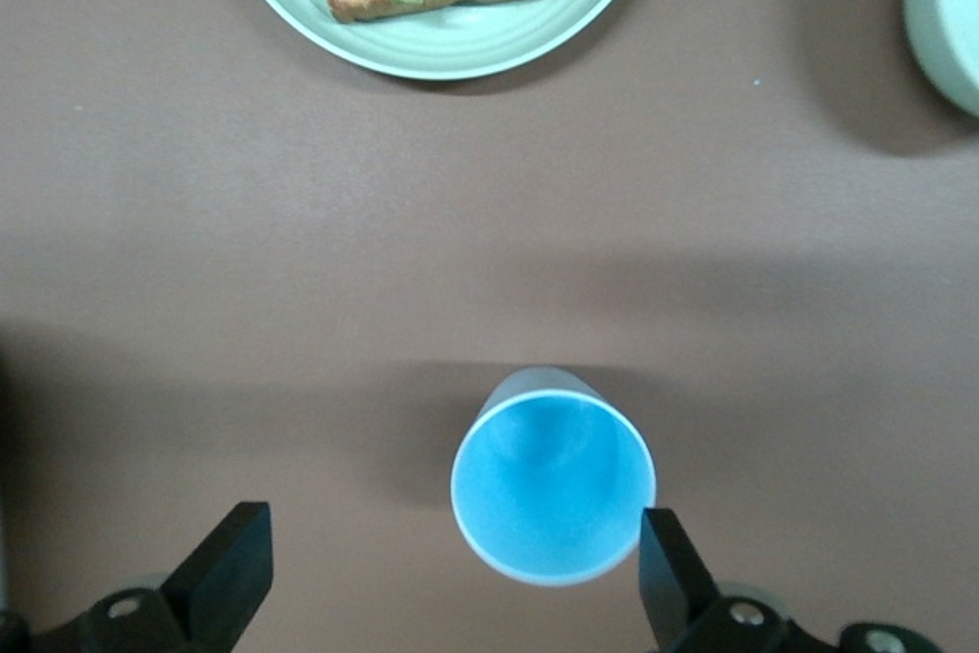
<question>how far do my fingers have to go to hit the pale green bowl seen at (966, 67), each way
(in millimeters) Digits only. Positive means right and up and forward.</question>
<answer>190, 146, 86</answer>
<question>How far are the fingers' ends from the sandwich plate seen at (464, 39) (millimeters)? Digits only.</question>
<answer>222</answer>
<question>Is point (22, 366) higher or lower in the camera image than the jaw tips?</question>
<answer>higher</answer>
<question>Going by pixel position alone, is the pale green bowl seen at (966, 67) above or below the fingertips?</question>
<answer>above</answer>
